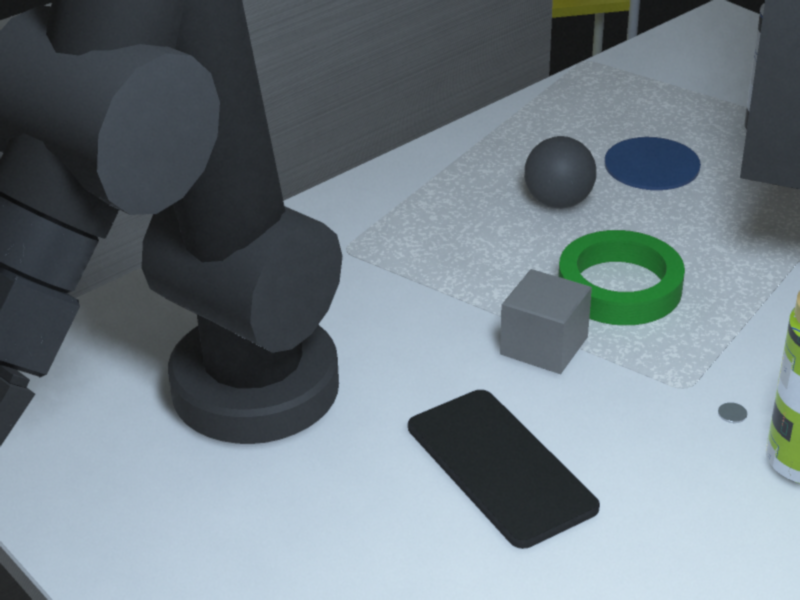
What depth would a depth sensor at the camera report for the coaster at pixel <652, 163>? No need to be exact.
140 cm.
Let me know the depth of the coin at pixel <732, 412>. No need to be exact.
112 cm.
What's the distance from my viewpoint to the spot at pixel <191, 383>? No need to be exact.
111 cm.
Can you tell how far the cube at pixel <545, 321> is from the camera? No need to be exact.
114 cm.
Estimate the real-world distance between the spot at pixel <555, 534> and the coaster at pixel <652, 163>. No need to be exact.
50 cm.
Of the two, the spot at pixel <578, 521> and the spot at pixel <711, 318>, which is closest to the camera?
The spot at pixel <578, 521>.
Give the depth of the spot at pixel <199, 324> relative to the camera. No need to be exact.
109 cm.
